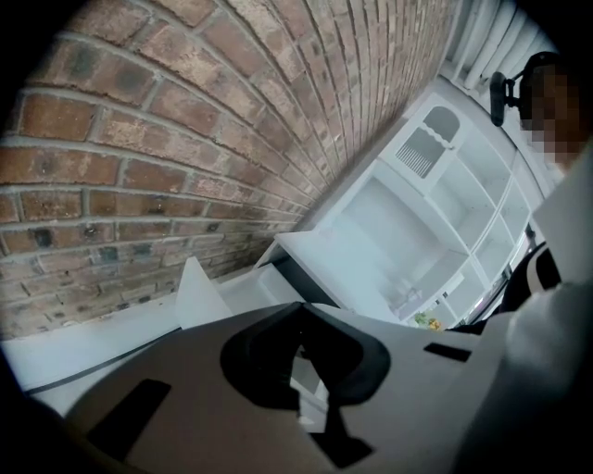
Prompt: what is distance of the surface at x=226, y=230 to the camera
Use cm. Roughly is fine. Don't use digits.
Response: forty-two centimetres

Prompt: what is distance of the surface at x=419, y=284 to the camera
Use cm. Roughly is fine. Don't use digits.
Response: sixty-seven centimetres

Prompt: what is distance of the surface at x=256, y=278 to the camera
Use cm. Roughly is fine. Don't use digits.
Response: forty-five centimetres

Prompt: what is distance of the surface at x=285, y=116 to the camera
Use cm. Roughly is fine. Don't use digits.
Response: twenty-five centimetres

